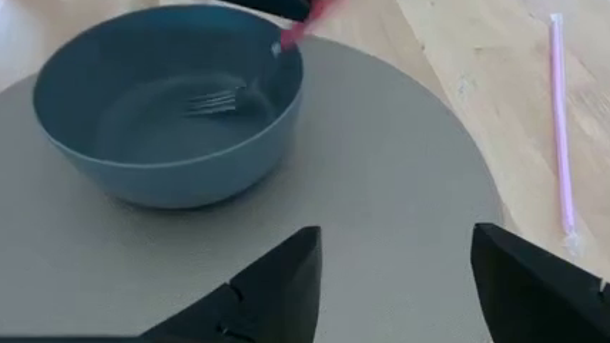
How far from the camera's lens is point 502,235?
0.307 feet

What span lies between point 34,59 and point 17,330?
0.25m

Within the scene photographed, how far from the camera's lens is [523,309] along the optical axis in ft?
0.25

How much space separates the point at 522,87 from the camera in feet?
1.25

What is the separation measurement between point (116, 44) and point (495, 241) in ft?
1.06

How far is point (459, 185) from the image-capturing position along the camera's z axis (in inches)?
12.23

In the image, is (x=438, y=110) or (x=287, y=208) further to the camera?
(x=438, y=110)

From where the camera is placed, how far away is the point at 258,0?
0.26 meters

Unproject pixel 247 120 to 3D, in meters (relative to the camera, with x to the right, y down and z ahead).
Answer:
(-0.042, -0.039, 0.352)

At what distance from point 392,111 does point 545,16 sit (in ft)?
0.78

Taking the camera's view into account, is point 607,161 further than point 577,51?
No

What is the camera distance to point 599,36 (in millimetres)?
437

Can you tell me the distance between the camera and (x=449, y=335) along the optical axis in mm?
243

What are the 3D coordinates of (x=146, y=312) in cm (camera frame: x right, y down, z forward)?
(-8.4, 7.5, 25.6)

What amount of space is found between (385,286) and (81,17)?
1.268 feet

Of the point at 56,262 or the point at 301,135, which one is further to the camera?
the point at 301,135

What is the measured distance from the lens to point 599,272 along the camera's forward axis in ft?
0.87

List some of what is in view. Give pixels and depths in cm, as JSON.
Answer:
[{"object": "bowl", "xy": [166, 106], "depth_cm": 36.5}]
